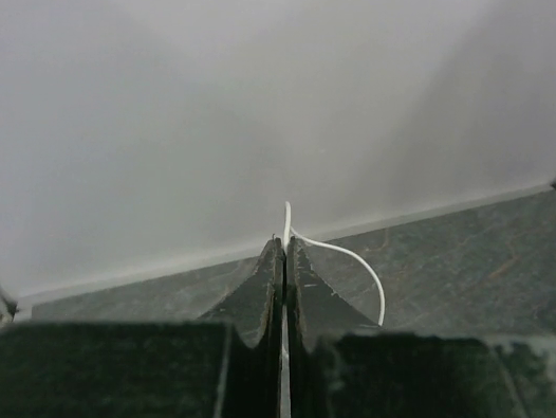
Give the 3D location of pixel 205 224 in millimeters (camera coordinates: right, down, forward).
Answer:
(-131, 28, 760)

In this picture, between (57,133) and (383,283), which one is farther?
(383,283)

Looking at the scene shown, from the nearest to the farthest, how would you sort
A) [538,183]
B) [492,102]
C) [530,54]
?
[530,54] → [492,102] → [538,183]

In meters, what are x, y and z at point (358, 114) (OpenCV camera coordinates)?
(0.134, -0.156, 0.680)

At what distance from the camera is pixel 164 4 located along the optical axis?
19.64 inches

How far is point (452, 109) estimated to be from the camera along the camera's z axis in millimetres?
719

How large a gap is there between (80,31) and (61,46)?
0.031 meters

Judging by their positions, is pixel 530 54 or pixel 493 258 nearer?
pixel 530 54

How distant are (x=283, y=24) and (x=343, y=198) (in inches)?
14.19

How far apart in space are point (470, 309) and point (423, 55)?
430 mm

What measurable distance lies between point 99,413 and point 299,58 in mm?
604

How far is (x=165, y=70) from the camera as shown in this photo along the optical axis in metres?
0.555

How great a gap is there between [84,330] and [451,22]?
0.697 m

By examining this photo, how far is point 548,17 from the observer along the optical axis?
0.636 meters

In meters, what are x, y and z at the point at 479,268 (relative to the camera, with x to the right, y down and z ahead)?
(0.376, 0.110, 0.761)

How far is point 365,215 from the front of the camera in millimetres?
850

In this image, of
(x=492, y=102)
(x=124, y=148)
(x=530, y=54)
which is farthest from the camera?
(x=492, y=102)

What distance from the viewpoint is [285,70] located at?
0.596 meters

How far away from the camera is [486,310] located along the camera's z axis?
0.697 meters

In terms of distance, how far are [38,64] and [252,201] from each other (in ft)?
1.256

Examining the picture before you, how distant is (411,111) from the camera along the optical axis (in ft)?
2.301

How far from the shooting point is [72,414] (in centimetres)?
3.1

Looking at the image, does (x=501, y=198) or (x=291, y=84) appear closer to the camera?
(x=291, y=84)
